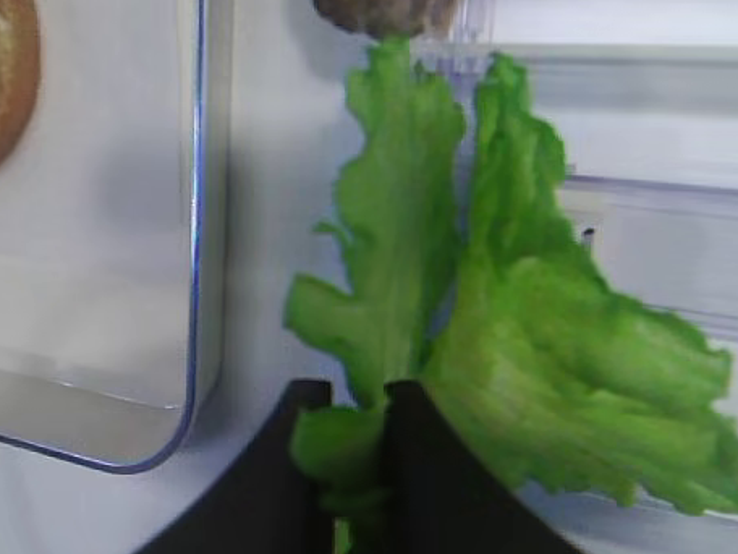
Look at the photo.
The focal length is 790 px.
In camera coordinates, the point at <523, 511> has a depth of 0.082 metres.
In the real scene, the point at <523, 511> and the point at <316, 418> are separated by 0.031 metres, point to point.
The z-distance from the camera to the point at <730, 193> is 0.174 metres.
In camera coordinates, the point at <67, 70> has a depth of 0.232 metres.
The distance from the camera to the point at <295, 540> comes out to 0.077 metres.
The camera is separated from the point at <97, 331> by 0.248 metres.
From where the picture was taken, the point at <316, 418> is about 0.103 metres away.
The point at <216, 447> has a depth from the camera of 0.242 metres.
